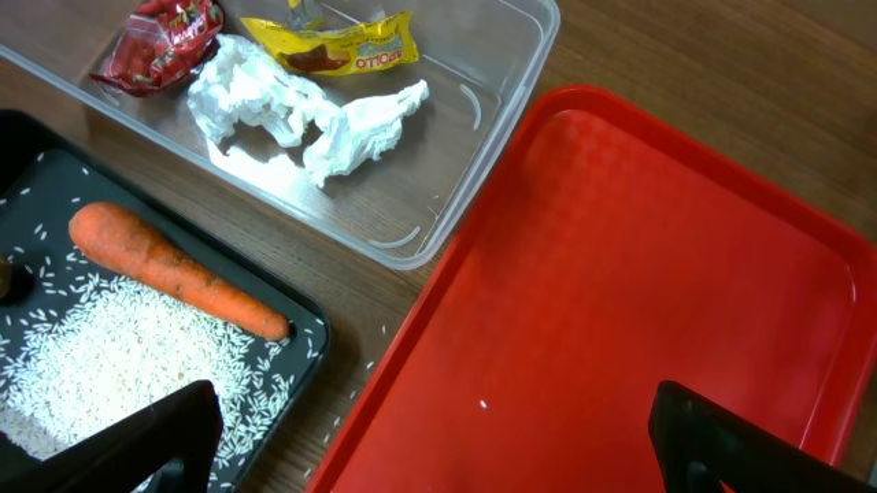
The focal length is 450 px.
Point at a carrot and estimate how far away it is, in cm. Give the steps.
Location: (114, 237)
Edges: (75, 218), (288, 324)
Span in pixels = √((288 - 75)² + (324 - 218)²) = 238 px
Physical span ≈ 14.7 cm
Depth = focal length · physical span / span in pixels = 450 · 14.7 / 238 = 27.8 cm
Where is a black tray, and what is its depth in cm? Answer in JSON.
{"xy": [47, 166], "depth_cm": 31.5}
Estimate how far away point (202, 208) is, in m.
0.318
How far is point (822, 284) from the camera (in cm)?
33.7
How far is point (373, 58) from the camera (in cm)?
32.6
